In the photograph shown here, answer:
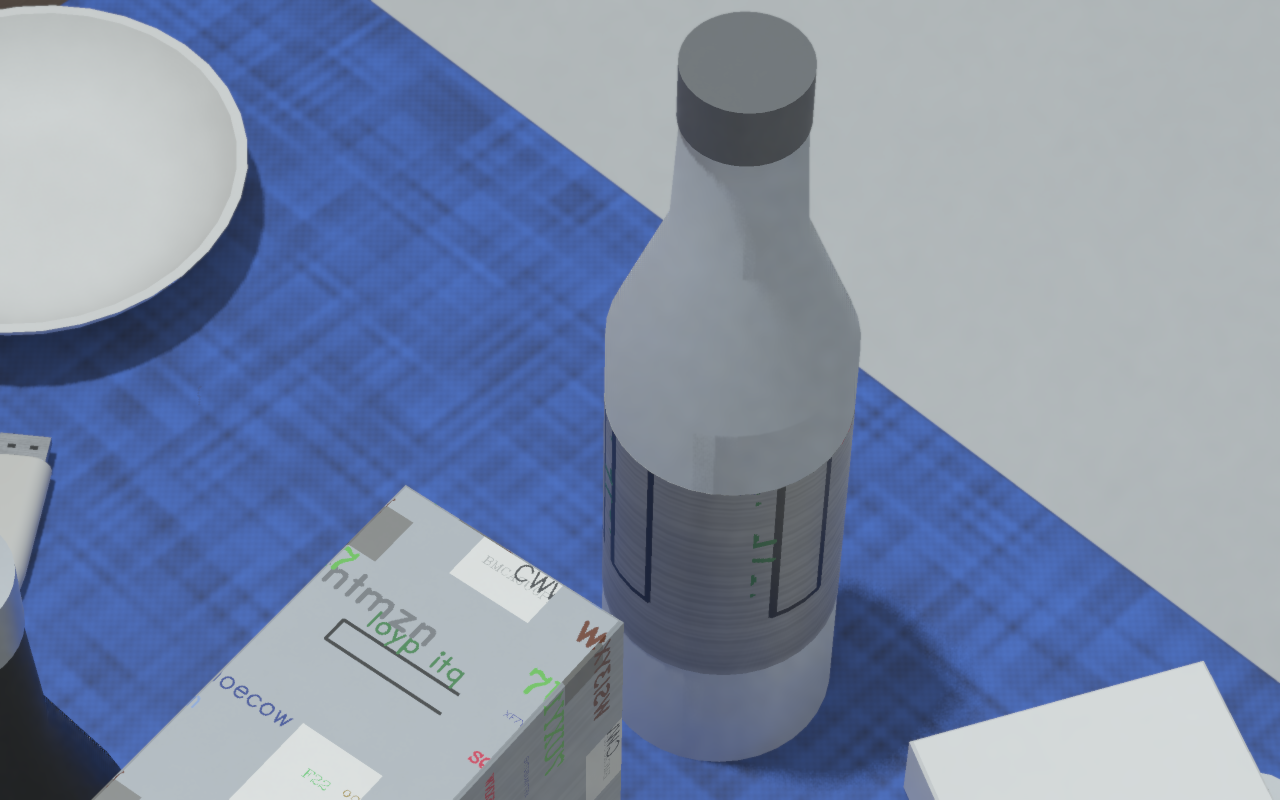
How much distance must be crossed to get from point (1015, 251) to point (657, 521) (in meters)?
1.33

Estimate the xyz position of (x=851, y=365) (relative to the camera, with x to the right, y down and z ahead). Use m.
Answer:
(0.049, -0.008, 0.891)

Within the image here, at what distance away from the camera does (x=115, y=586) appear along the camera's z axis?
1021 mm

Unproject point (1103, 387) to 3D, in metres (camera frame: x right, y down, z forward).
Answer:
(0.261, -0.007, 2.162)

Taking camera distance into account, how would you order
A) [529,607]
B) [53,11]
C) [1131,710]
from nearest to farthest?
[529,607], [1131,710], [53,11]

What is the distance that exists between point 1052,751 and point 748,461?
0.13 metres

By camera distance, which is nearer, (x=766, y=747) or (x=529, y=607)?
(x=529, y=607)

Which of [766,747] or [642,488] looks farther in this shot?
[766,747]

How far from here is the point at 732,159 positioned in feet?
2.72

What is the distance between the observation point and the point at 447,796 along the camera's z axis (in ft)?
2.40

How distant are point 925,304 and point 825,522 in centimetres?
128.0

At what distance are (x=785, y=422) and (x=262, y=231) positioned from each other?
264 millimetres

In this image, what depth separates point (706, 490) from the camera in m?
0.90

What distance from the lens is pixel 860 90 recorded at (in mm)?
2299

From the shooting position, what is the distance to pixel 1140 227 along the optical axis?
2.24 meters

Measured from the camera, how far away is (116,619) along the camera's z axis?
1014 millimetres

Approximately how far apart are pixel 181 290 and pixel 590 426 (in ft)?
0.41

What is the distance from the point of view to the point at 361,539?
770 millimetres

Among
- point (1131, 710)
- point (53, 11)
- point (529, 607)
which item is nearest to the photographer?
point (529, 607)

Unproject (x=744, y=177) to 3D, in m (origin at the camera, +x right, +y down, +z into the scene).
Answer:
(0.023, -0.048, 0.834)

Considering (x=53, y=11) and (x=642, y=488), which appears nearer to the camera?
(x=642, y=488)

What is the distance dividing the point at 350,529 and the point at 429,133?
0.473 ft

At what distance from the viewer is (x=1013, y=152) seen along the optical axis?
2270mm
